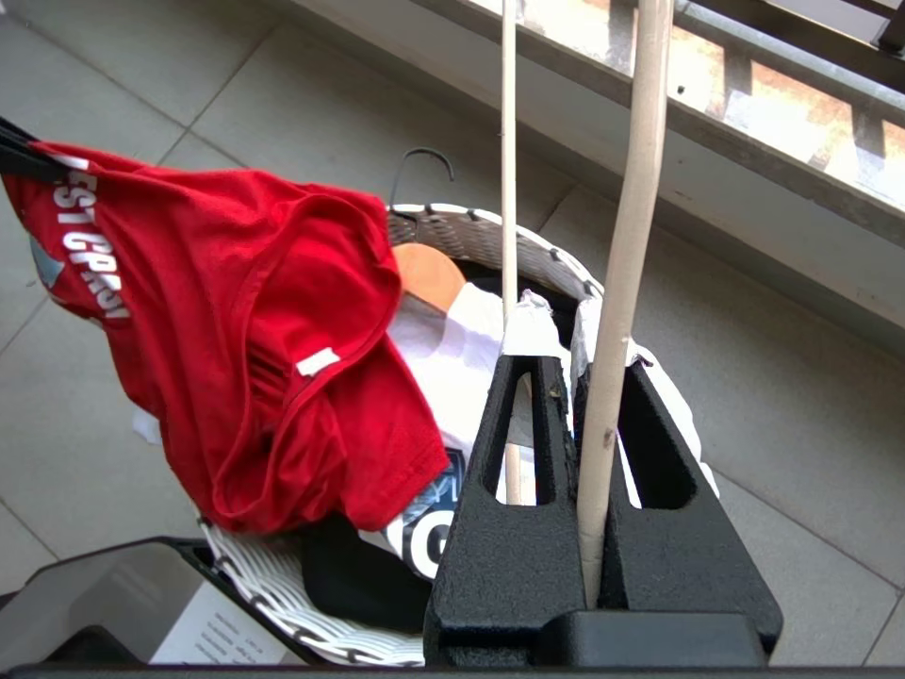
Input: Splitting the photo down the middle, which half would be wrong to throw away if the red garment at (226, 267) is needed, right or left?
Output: left
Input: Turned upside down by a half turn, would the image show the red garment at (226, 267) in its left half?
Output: no
